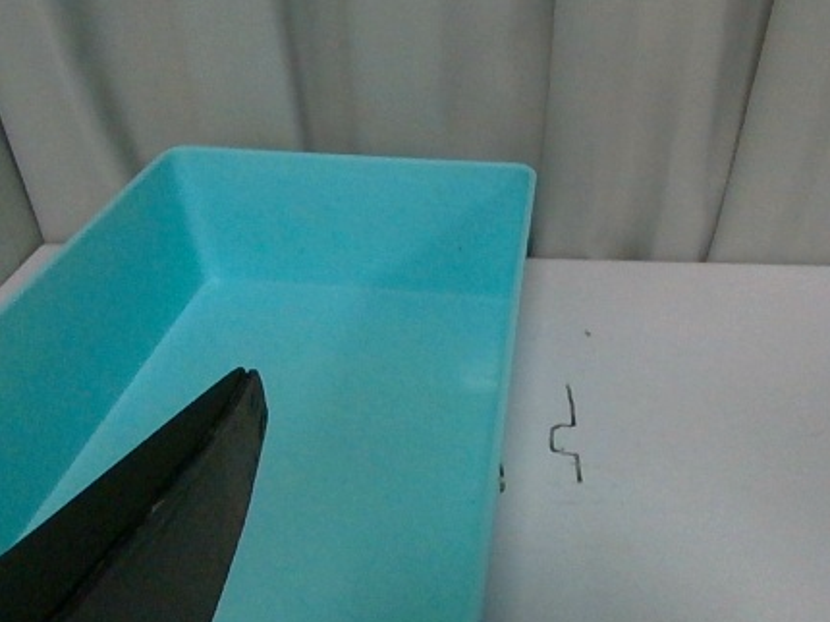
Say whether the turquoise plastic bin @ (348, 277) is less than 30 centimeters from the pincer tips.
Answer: No
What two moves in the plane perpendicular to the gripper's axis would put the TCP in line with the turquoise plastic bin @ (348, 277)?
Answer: 10.7 centimeters left, then 23.6 centimeters down
